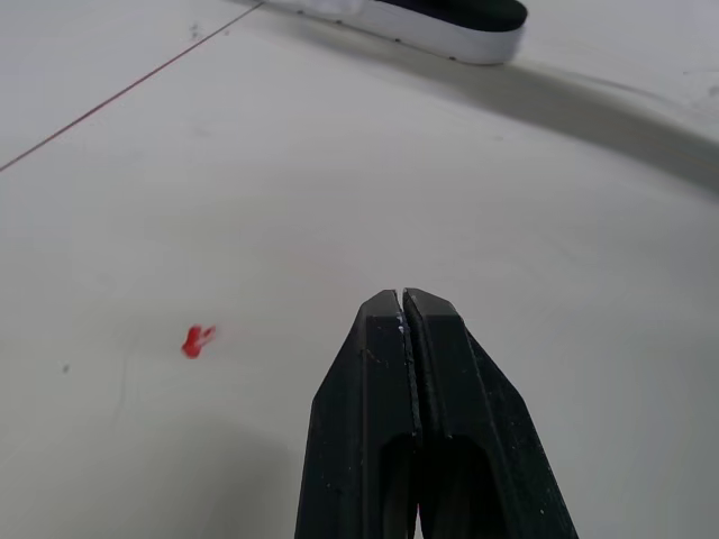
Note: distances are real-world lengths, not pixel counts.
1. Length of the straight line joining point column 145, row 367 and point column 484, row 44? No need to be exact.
Around 296 millimetres, point to point.
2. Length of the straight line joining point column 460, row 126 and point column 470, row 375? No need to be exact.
Around 219 millimetres, point to point.
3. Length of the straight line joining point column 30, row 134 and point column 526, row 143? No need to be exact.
Around 254 millimetres, point to point.
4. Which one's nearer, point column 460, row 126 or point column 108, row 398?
Looks like point column 108, row 398.
